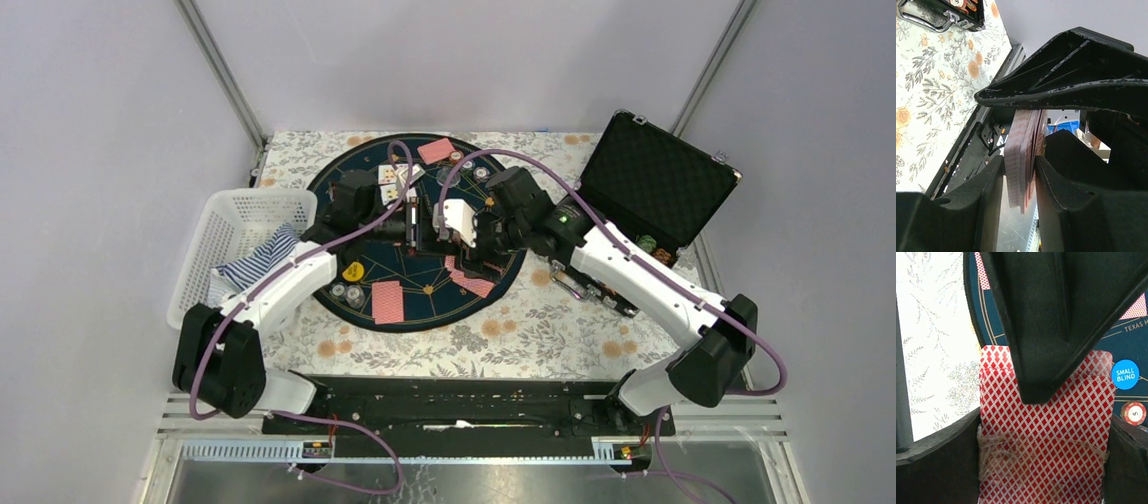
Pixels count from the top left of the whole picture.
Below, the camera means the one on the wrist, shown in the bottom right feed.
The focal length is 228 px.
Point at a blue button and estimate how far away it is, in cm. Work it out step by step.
Position in the image: (1125, 374)
Endpoints: (1125, 359), (1125, 389)
Apparent size = 389 - 359 = 30 px
Real size ~ 5.0 cm
Depth = focal length * real size / apparent size = 228 * 5.0 / 30 = 38.0 cm
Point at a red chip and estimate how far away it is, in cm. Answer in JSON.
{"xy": [1133, 412], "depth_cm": 38.0}
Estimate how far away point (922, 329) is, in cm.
32.7
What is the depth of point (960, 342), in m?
0.338
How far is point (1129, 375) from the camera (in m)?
0.382
